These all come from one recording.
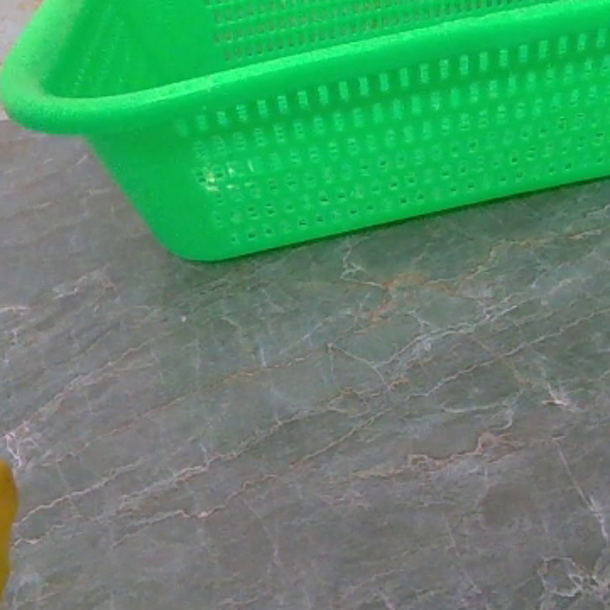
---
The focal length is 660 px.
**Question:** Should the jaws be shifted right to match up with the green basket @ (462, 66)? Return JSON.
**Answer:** {"estimate": true}

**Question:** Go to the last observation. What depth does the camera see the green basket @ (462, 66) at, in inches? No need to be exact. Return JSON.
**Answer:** {"estimate_in": 9}

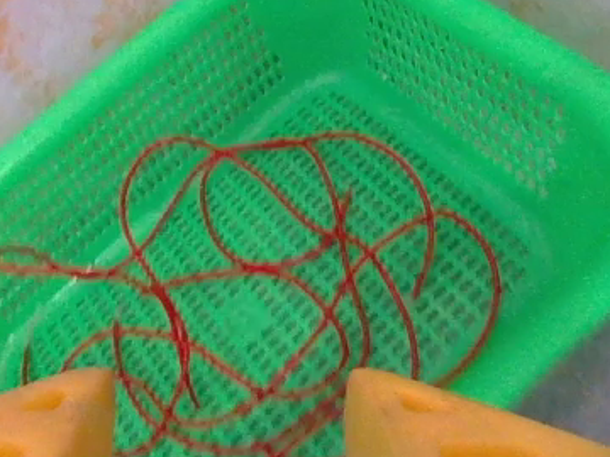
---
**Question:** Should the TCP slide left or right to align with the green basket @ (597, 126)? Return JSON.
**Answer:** {"estimate": "right"}

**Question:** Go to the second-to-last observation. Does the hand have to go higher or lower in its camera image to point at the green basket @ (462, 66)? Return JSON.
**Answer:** {"estimate": "up"}

